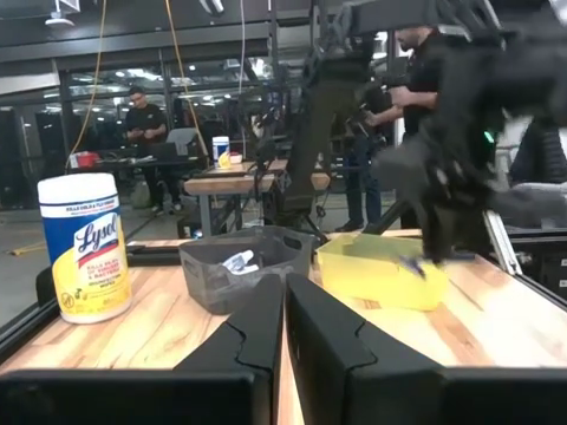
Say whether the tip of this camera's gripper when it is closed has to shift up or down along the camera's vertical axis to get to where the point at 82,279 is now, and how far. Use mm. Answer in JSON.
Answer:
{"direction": "down", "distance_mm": 76}

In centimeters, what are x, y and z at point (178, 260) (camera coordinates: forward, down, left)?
(77.7, 9.9, 21.7)

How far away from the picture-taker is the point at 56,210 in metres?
0.501

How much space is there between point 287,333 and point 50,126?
545.2cm

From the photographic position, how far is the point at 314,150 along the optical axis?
658 mm

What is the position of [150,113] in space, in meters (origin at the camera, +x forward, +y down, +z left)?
(4.512, -1.193, 1.610)

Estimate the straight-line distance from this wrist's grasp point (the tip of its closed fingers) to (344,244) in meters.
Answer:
0.588

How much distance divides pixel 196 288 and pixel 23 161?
16.935 feet

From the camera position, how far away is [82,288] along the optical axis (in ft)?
1.723

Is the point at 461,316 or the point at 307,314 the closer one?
the point at 307,314

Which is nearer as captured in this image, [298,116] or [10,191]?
[298,116]

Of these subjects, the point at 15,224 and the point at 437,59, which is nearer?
the point at 437,59

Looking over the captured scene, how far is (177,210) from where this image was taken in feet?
15.594

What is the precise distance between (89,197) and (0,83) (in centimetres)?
535.0

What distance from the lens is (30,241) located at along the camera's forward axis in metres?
4.014

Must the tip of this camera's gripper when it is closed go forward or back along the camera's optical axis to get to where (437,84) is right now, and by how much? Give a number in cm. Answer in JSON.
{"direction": "forward", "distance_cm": 26.9}

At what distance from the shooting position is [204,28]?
4606 millimetres

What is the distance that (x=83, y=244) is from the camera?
0.514m

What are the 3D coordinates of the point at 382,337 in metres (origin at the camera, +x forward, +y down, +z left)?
(0.069, 0.022, -0.017)

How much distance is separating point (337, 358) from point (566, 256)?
2.878 ft

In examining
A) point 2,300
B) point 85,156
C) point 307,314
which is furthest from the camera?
point 85,156

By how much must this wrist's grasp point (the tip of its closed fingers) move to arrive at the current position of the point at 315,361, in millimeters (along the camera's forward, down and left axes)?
(-36, 9, -6)

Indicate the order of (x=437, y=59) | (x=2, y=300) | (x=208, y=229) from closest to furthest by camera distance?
(x=437, y=59) < (x=208, y=229) < (x=2, y=300)

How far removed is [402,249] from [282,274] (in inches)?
8.29

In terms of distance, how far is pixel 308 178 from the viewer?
0.701 m

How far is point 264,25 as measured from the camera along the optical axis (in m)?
4.683

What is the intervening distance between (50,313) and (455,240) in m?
0.567
